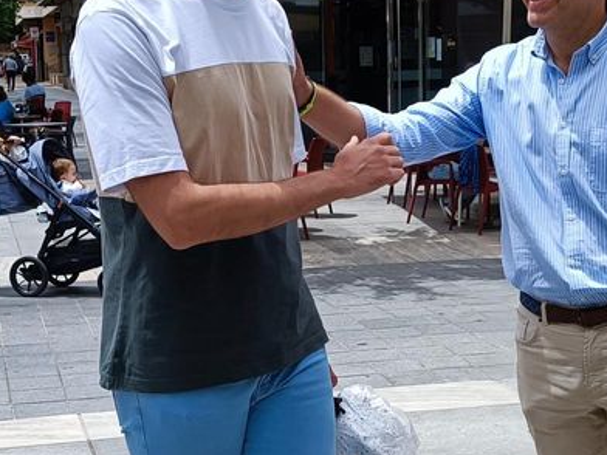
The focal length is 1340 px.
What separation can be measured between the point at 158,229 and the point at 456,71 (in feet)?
55.2

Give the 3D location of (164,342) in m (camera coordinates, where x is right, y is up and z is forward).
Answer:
(-0.24, -0.20, 2.30)

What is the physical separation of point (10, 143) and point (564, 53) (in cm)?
805

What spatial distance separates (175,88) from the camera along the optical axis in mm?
2240

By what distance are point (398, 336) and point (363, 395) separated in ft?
17.1

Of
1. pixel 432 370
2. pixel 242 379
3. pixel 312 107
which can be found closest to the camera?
pixel 242 379

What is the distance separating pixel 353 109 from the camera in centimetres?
280

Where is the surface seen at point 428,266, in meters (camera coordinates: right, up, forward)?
(0.99, -0.31, 10.60)

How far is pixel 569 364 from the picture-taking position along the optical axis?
2.81 metres

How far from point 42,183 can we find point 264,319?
7808 mm

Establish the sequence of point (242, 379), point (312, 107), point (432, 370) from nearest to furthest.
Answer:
point (242, 379), point (312, 107), point (432, 370)

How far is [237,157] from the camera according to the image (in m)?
2.31

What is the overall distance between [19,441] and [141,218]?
3.60 metres

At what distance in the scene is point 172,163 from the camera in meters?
2.16

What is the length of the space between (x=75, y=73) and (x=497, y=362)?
5100 millimetres

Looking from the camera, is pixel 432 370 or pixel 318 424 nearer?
pixel 318 424

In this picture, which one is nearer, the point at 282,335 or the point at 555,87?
the point at 282,335

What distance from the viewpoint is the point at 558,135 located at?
282 centimetres

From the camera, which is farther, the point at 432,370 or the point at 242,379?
the point at 432,370

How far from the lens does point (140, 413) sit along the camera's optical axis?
2.37 metres

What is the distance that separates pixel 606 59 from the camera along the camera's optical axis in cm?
278

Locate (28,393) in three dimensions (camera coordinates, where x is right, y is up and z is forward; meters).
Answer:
(-1.35, -0.82, 6.59)

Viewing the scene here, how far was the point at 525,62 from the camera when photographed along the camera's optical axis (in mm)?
2950
